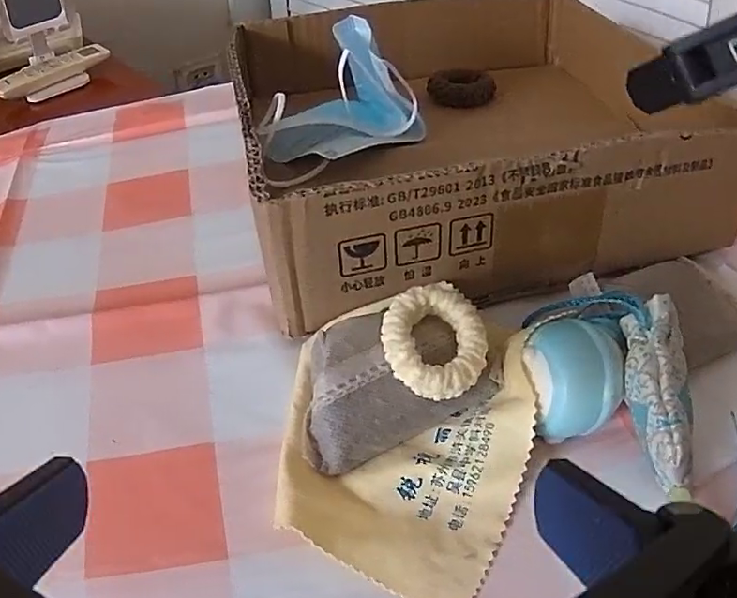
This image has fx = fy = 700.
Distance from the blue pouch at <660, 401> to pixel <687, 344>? 0.073 meters
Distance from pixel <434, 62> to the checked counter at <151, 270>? 0.275 meters
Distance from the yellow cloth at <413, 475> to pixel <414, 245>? 0.099 meters
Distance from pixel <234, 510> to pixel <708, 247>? 0.276 meters
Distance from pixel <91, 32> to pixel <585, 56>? 0.786 meters
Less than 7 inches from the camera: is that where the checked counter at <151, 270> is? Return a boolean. False
